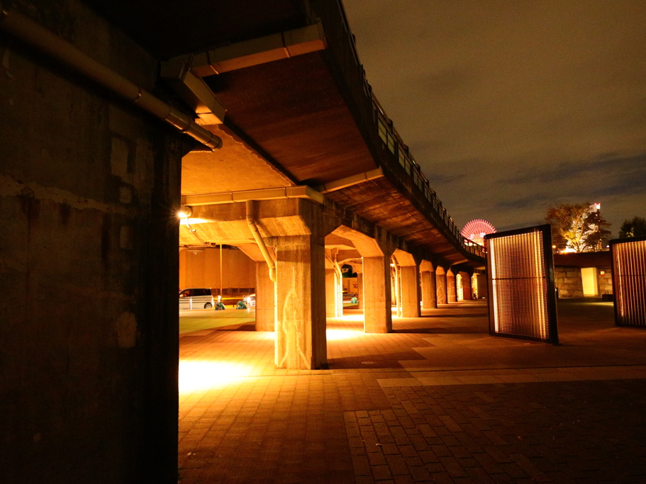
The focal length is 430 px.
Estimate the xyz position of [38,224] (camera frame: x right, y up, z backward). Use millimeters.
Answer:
(-1938, 122, -2978)

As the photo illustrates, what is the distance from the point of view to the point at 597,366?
951cm

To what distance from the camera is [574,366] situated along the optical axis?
378 inches

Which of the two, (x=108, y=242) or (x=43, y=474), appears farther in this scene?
(x=108, y=242)

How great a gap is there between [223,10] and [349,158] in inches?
185

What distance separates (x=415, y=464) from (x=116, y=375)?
10.4ft

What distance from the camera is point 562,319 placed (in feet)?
68.9

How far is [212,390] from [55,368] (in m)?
5.44

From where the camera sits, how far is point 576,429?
5490 millimetres

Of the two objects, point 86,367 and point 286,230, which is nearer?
point 86,367

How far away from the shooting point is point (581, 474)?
13.8 feet

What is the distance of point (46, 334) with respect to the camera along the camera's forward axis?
2.96m

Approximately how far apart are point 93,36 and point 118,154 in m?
0.94

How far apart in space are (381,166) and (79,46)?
22.4ft

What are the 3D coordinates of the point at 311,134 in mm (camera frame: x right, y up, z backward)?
(-173, 1671, -6625)

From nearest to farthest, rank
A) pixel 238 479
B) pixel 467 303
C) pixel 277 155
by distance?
pixel 238 479
pixel 277 155
pixel 467 303

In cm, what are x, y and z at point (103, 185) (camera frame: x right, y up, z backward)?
(-181, 47, -358)

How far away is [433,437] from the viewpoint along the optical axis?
5.38 m

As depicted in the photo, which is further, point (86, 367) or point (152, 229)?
point (152, 229)

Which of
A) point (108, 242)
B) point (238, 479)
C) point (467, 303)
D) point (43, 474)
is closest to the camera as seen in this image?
point (43, 474)

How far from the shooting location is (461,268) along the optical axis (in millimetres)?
48933

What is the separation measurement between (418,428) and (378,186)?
21.3ft

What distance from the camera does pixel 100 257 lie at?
3.48m
